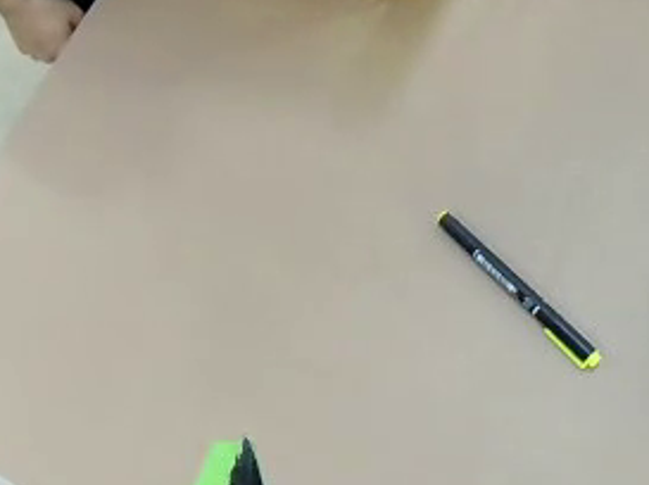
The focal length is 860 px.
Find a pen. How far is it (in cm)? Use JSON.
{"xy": [519, 288], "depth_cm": 51.3}
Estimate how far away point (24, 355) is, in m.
0.52
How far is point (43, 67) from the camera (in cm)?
170.7
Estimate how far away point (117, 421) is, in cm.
50.1
